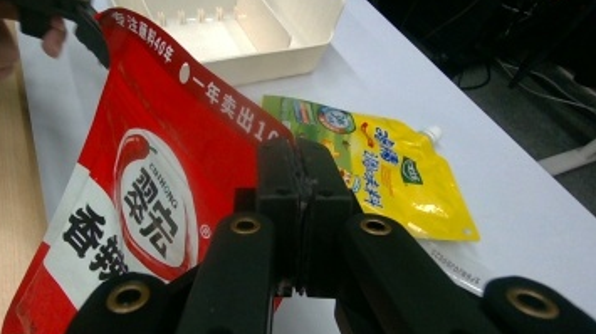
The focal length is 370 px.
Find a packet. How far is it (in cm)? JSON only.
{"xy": [395, 173], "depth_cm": 35.2}
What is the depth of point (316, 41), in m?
0.432
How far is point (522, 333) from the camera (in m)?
0.048
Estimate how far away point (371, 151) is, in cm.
35.3
